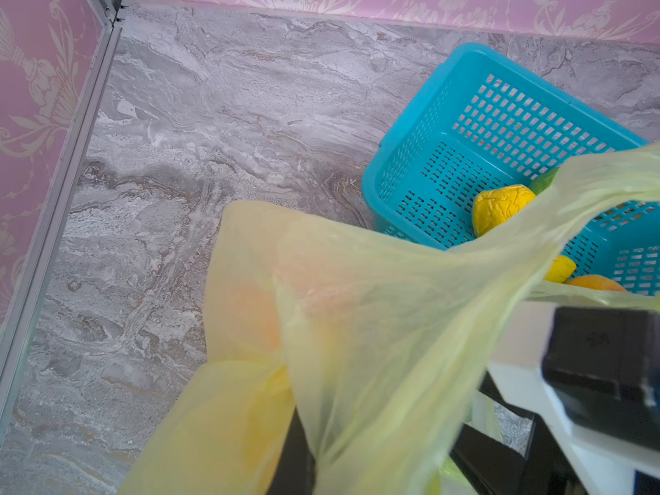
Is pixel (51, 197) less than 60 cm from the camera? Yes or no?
yes

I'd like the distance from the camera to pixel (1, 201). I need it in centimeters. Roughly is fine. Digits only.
31

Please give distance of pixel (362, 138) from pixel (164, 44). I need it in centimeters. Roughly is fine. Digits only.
34

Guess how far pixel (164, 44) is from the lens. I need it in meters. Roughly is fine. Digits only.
0.42

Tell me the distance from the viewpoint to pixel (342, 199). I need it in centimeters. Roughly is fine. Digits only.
38

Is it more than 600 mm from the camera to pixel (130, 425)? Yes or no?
no

